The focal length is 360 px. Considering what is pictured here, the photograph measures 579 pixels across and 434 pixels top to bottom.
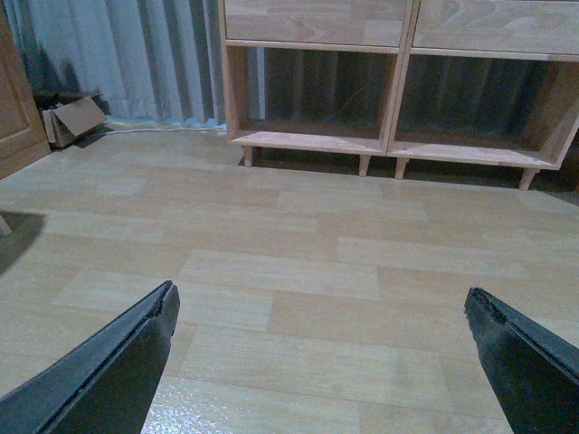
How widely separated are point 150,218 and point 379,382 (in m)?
0.805

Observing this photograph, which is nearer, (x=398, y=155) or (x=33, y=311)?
(x=33, y=311)

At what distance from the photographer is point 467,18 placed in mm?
1070

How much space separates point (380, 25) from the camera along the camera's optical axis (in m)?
1.104

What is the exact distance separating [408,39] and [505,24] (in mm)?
279

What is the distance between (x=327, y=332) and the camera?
0.756m

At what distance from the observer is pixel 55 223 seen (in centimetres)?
108.2

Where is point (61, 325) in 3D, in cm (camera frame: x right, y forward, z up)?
(-47.9, 75.4, -21.7)

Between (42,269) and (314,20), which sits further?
(314,20)

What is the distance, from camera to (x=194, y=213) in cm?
113.3

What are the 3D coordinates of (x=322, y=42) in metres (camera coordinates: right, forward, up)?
(0.107, 1.145, 0.572)

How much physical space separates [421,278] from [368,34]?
765mm

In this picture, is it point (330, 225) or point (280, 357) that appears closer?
point (280, 357)

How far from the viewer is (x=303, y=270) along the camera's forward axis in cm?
91.4

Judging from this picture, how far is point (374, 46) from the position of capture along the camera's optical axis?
3.731 ft

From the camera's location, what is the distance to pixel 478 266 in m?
0.939

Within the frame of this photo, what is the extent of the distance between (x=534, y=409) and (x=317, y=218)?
1.047 m

